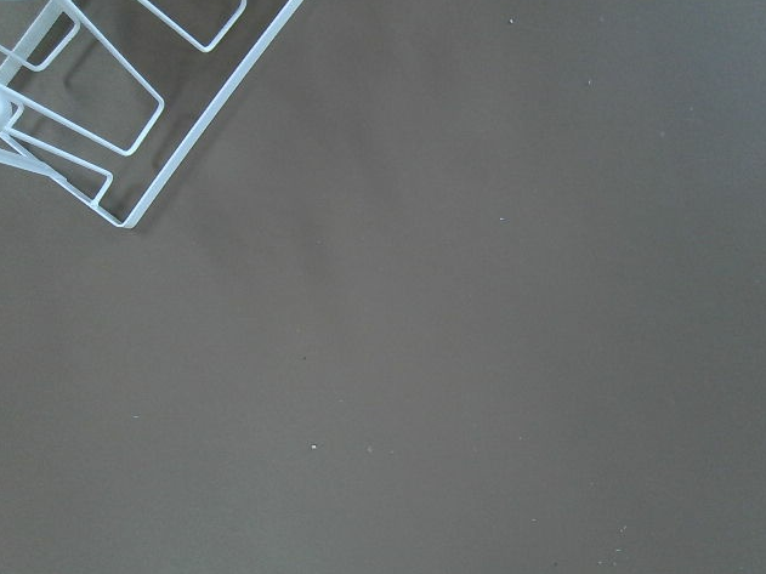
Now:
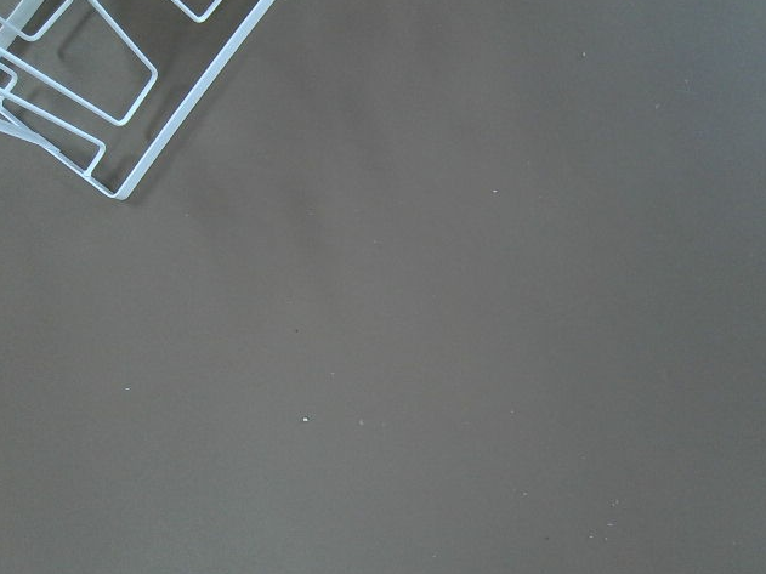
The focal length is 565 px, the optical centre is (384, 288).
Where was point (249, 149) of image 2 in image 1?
[256, 178]
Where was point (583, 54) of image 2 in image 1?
[588, 81]
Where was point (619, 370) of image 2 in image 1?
[627, 396]
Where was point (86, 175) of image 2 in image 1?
[94, 204]
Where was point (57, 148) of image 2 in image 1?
[65, 178]
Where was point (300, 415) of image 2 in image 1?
[309, 443]
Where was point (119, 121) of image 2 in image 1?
[126, 151]
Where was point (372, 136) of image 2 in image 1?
[378, 164]
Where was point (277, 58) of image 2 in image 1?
[284, 87]
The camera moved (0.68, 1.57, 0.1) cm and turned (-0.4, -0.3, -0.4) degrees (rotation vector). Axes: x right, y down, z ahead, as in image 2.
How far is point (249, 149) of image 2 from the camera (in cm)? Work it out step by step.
Same point in image 1: (256, 178)
Lens distortion: small
With the camera's turn undone = (256, 178) rotated by (0.4, 0.3, 0.4) degrees = (260, 173)
Shift in y = 173 - 149 = 24 px
Pixels from centre = 173 - 288 = -115 px
Depth = (focal length · move down - pixels from centre · move ahead) / shift = (565 · 1.57 - (-115) · 0.1) / 24 = (887.05 - (-11.5)) / 24 = 898.55 / 24 = 37.4 cm
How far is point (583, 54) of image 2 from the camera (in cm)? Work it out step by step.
Same point in image 1: (588, 81)
Lens distortion: small
With the camera's turn undone = (588, 81) rotated by (0.4, 0.3, 0.4) degrees = (593, 78)
Shift in y = 78 - 54 = 24 px
Pixels from centre = 78 - 288 = -210 px
Depth = (focal length · move down - pixels from centre · move ahead) / shift = (565 · 1.57 - (-210) · 0.1) / 24 = (887.05 - (-21)) / 24 = 908.05 / 24 = 37.8 cm
